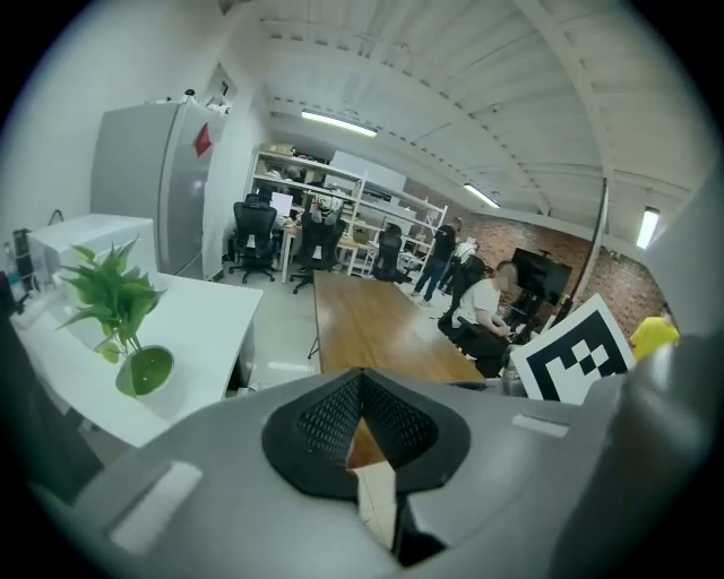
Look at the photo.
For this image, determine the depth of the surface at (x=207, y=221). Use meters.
I'd estimate 1.291 meters.
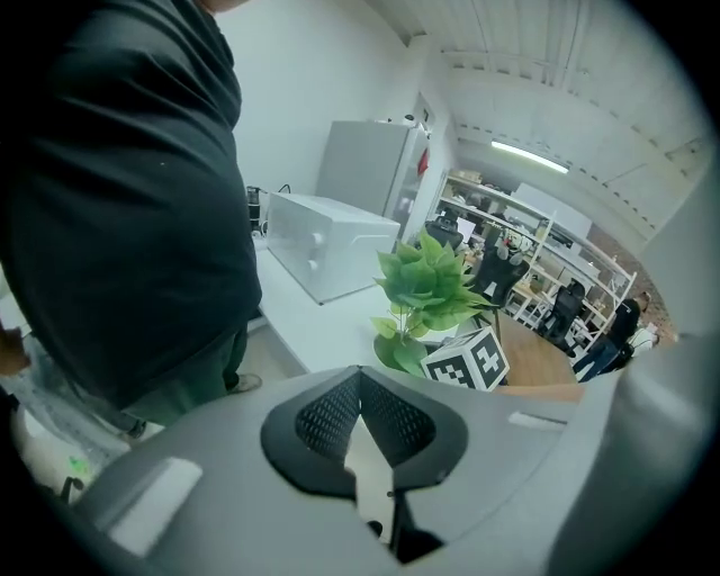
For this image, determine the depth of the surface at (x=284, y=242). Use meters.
I'd estimate 0.534 meters.
